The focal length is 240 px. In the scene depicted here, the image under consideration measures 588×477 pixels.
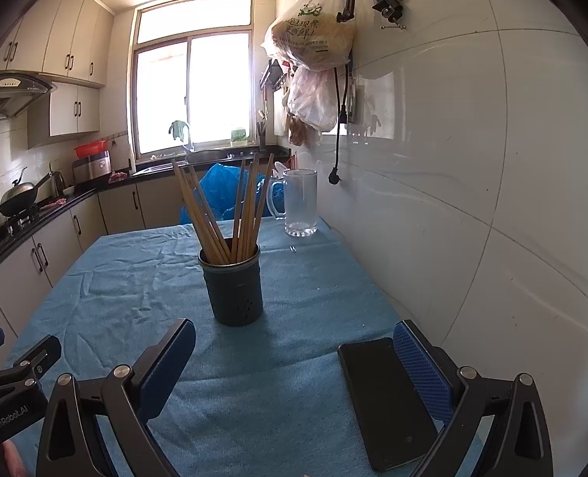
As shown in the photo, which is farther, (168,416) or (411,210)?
(411,210)

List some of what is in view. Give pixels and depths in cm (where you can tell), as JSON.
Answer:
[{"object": "white tiled wall", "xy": [474, 177], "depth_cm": 27.3}, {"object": "chopsticks", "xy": [238, 217], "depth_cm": 32.8}, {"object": "utensil holder", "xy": [234, 286], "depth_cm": 27.9}, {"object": "cloth", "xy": [123, 286], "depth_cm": 37.6}, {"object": "phone", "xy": [384, 398], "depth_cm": 19.3}, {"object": "clear glass mug", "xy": [299, 202]}]

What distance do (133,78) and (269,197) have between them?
219.4 cm

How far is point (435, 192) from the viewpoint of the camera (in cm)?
36.8

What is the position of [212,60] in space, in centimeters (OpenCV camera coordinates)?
(-71.8, -161.1, 161.4)

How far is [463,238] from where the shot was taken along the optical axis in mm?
312

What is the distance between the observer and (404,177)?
45.0 centimetres

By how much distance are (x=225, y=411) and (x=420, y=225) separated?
1.447 feet

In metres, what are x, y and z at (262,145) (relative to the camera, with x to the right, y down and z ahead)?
(-0.263, -0.783, 1.896)

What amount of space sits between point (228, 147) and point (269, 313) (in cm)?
189.7

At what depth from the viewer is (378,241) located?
0.590m

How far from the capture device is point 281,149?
173.7cm

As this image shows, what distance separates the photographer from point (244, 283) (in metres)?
0.286

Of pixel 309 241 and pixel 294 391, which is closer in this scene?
pixel 294 391

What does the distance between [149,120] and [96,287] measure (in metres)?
2.033

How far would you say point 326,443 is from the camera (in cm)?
15.8

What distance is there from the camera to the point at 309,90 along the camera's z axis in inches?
27.28

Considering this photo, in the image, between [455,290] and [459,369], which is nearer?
[459,369]
